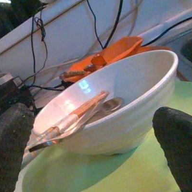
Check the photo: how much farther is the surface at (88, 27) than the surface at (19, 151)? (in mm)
475
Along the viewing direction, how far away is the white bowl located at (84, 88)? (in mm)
272
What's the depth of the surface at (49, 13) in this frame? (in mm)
546
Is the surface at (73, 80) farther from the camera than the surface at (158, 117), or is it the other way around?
surface at (73, 80)
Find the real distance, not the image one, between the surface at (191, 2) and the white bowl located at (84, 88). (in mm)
420
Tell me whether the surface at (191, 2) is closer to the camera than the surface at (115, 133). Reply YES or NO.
NO
